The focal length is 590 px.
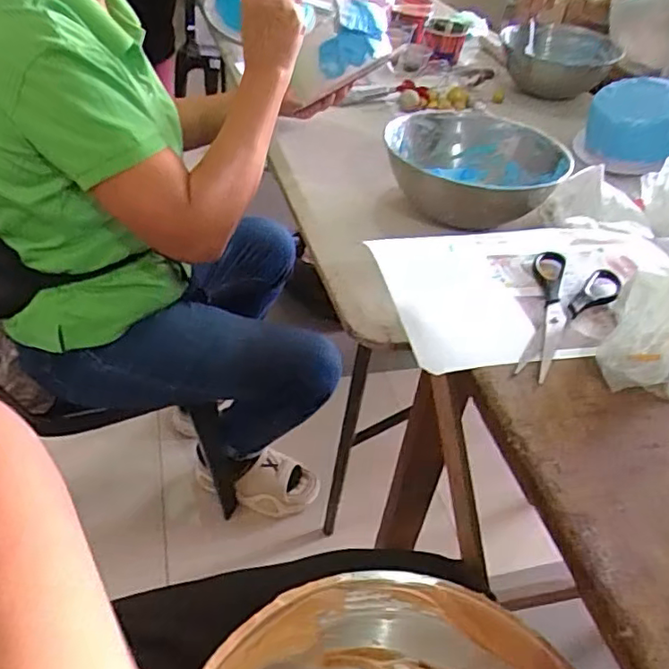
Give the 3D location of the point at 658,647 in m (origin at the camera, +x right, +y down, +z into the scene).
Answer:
(0.152, 0.147, 0.278)

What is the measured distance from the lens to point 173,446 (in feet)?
4.377

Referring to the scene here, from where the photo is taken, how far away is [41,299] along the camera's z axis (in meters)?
0.807

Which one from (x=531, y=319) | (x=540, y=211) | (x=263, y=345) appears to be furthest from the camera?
(x=263, y=345)

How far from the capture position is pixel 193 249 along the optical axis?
0.712 m

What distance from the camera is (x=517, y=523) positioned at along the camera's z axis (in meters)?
1.328

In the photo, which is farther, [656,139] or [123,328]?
[656,139]

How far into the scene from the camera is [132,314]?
85.8 centimetres

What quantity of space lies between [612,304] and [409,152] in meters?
0.478

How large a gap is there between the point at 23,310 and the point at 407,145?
60.0 cm

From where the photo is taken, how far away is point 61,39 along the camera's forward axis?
609 mm

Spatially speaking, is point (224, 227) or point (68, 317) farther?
point (68, 317)

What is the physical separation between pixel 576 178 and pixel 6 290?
80.9 cm

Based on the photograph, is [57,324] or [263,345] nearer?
[57,324]

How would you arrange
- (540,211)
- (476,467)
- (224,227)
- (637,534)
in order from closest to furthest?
(637,534) → (224,227) → (540,211) → (476,467)

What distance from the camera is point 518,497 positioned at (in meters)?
1.330

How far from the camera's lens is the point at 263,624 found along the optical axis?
31.7 centimetres

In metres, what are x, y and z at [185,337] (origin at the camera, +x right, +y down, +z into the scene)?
(-0.224, 0.004, 0.882)

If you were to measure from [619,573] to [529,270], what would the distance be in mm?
271

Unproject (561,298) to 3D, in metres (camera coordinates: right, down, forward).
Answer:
(0.182, -0.029, 0.474)

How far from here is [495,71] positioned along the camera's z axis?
4.150 ft

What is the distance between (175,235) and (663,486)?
55.1 cm

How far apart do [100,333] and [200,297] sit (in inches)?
8.23
